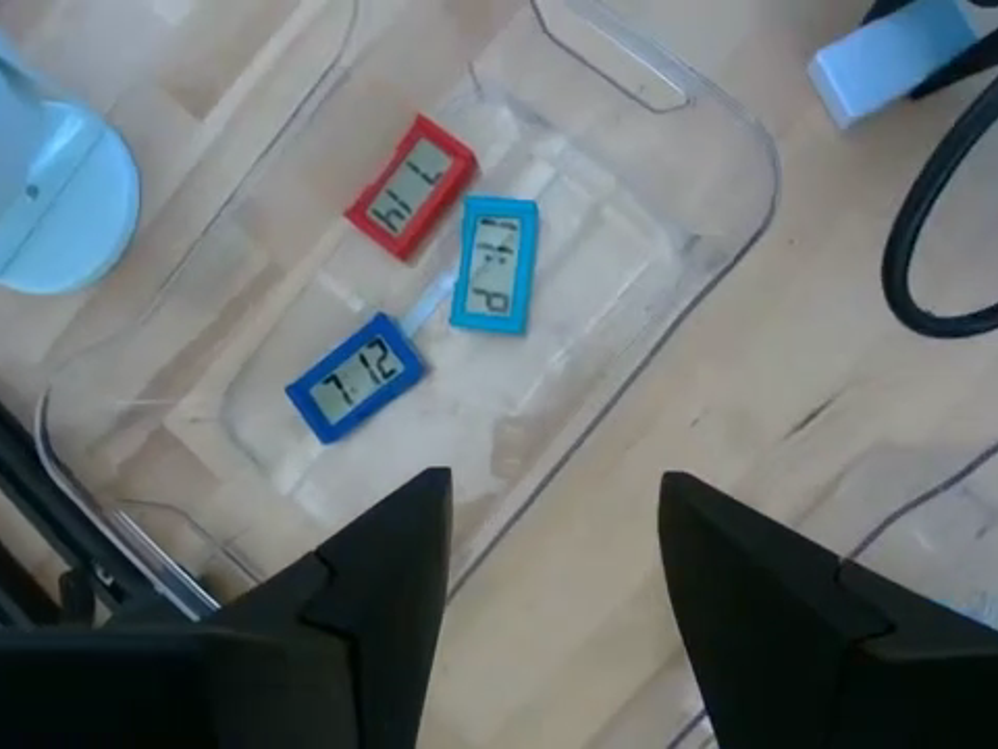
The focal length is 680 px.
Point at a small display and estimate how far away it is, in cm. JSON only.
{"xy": [412, 194], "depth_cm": 32.6}
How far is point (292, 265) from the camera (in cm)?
34.9
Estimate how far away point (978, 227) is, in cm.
30.5
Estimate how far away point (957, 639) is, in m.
0.058
